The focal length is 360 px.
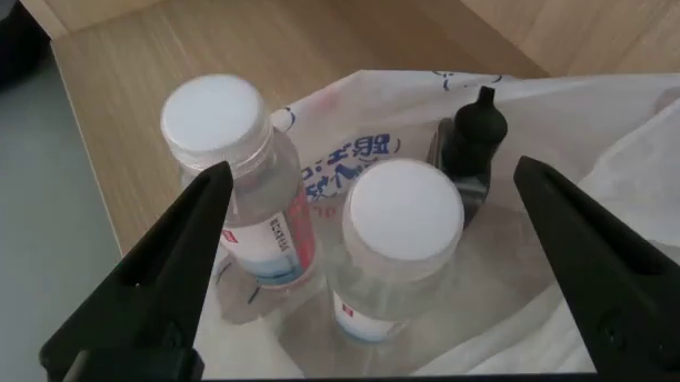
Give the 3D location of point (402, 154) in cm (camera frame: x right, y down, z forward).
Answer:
(5.1, -3.0, 29.8)

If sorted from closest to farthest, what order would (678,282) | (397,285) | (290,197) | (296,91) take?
(678,282), (397,285), (290,197), (296,91)

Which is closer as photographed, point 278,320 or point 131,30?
point 278,320

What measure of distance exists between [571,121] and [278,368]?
230mm

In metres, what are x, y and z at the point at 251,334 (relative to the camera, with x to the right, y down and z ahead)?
(-0.060, 0.097, 0.247)

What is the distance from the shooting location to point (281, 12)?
431mm

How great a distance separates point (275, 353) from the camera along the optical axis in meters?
0.240

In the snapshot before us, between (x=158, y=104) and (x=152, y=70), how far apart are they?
5.2cm

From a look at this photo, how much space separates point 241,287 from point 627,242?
0.263 meters

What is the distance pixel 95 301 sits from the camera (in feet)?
0.229

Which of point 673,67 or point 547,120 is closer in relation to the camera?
point 547,120

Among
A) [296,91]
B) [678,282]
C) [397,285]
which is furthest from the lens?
[296,91]

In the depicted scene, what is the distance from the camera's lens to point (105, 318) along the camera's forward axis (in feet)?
0.219

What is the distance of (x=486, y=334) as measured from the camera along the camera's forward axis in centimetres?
26.0

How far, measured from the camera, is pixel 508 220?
0.299 meters

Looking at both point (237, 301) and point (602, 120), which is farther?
point (237, 301)

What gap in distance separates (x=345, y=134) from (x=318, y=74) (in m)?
0.145

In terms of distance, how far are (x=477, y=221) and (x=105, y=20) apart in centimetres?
48.7

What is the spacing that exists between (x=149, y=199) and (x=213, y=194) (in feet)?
0.874

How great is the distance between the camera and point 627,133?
19.0cm

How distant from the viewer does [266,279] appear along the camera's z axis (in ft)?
0.758

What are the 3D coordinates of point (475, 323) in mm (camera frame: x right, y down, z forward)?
(101, 99, 271)

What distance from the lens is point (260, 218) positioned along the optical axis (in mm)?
155
